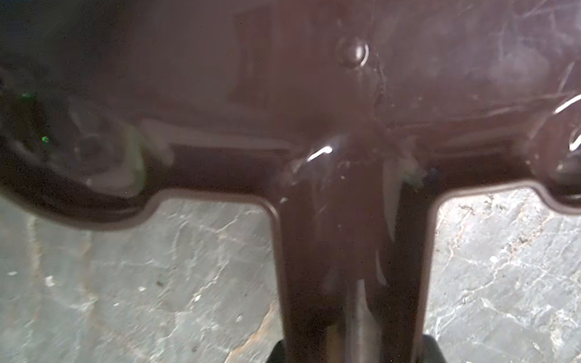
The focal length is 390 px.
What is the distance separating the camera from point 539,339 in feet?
0.50

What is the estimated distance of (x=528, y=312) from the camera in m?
0.15

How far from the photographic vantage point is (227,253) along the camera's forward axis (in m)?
0.16

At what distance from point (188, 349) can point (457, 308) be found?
0.383ft

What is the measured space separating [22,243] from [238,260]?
0.08 metres

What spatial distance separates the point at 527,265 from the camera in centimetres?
13.7

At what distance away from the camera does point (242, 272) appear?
0.528 feet

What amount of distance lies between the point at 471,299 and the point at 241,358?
0.336 ft

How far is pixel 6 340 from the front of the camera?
20.0 centimetres

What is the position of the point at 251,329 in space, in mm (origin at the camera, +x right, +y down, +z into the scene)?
(-14, 58, 174)

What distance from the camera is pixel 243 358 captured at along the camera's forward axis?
0.599 ft

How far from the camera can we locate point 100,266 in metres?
0.17

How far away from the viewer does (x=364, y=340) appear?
0.08 m

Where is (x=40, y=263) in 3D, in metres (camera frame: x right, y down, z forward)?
(-0.096, 0.029, 0.176)

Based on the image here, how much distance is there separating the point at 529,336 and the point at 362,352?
0.363ft

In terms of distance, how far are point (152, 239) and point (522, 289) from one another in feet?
0.47

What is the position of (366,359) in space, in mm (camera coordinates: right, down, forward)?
(17, 35, 84)

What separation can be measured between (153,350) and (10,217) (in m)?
0.08
